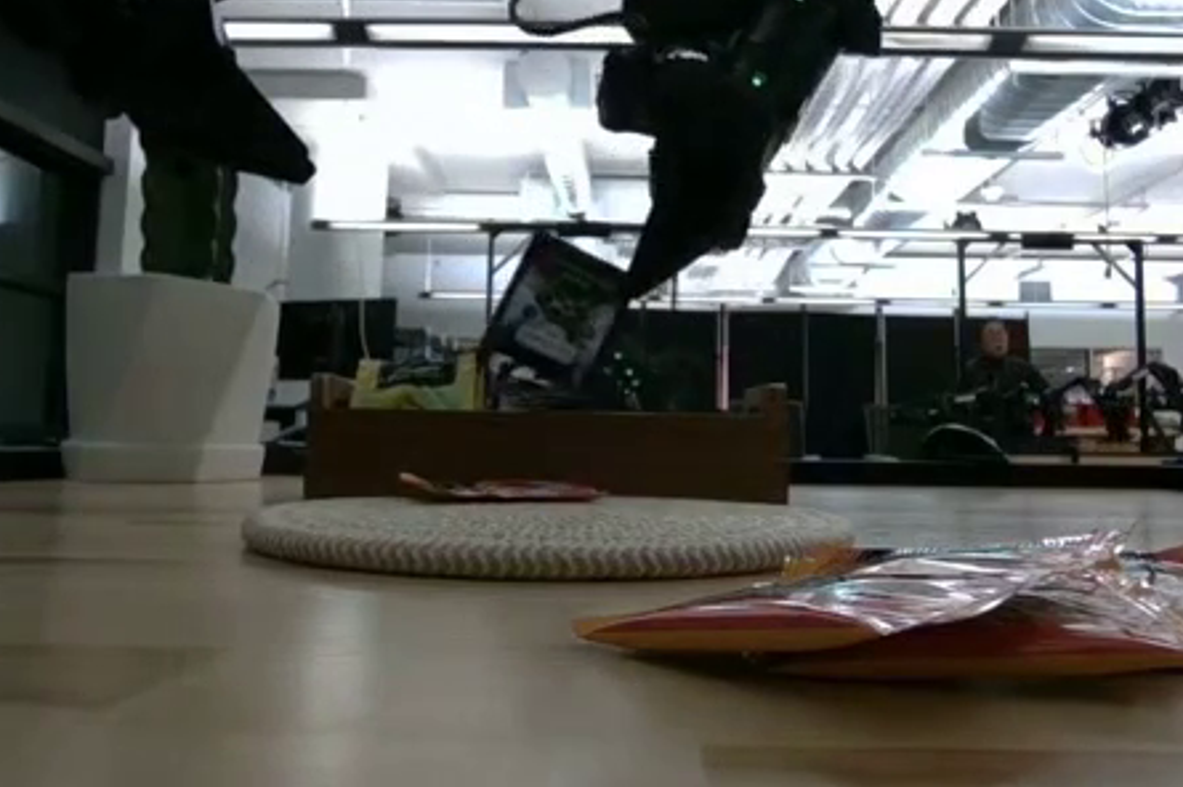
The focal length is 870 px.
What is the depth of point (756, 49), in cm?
49.3
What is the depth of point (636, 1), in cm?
53.7
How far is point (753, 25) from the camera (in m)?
0.50
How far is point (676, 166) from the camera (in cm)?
47.1
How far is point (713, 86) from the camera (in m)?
0.42
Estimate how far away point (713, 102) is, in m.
0.42
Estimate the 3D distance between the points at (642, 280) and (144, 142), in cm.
26.3
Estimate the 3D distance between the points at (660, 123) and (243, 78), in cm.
23.5
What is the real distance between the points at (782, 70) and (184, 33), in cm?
30.1
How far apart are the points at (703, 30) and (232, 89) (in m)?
0.27
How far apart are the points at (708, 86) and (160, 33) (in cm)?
23.8
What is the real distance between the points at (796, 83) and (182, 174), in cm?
33.6
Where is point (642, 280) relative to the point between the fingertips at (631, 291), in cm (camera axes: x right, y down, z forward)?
0.6, -0.6, -0.5
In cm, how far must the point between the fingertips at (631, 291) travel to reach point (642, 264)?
1.7
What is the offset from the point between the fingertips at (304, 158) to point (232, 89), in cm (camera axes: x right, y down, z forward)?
-2.2, -2.4, -2.2
